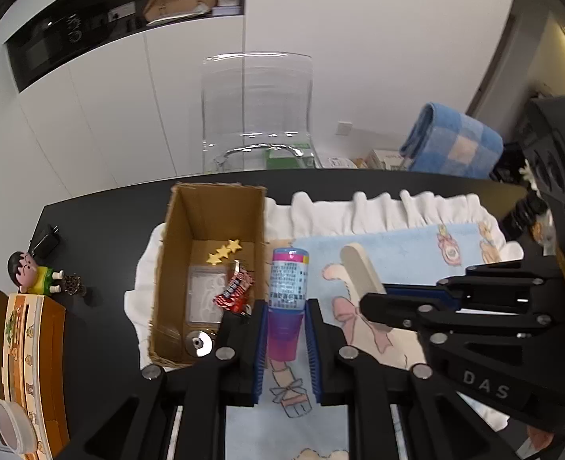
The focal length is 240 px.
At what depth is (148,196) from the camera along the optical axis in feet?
1.461

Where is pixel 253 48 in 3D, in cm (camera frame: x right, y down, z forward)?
(-12.8, -78.7, 83.2)

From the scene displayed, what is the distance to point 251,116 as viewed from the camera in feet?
3.736

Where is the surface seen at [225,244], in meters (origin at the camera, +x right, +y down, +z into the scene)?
(-0.089, 0.022, 0.372)

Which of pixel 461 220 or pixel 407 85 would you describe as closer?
pixel 461 220

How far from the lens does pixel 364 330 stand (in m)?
0.326

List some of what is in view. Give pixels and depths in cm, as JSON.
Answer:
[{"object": "tube", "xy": [289, 283], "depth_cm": 11.7}]

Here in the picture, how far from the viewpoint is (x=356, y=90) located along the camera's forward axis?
1078mm

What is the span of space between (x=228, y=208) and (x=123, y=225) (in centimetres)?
26.1

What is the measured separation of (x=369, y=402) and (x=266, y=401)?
0.891 feet

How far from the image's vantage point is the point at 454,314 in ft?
0.252

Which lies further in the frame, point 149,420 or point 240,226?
point 240,226

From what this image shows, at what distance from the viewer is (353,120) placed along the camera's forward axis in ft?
4.085

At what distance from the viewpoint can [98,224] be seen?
399 mm

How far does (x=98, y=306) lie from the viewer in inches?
12.19

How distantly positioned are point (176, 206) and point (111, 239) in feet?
0.806

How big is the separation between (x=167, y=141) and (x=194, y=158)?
200mm

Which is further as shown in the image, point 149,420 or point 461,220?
point 461,220
